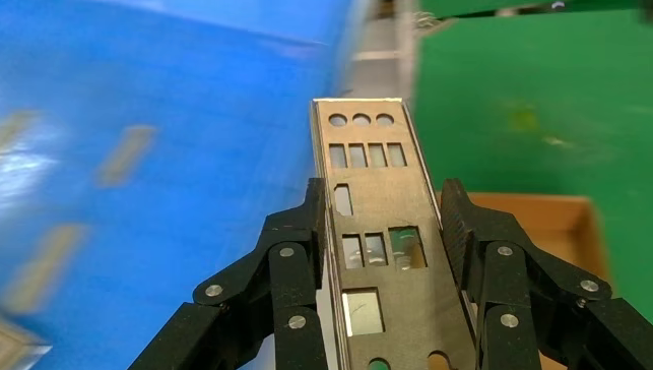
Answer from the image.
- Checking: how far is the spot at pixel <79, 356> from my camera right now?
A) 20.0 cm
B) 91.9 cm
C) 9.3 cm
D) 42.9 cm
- A
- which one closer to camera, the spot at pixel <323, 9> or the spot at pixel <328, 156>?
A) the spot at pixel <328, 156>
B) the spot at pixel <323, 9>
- A
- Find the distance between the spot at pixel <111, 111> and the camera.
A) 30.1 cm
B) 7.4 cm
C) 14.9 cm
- A
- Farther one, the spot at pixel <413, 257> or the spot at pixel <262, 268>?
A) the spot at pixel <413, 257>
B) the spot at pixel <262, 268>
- A
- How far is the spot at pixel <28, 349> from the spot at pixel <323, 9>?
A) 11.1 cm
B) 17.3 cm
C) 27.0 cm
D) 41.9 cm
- C
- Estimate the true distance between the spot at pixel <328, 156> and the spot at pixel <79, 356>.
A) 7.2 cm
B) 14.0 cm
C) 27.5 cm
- B
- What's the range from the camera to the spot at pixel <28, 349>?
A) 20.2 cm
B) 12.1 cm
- A
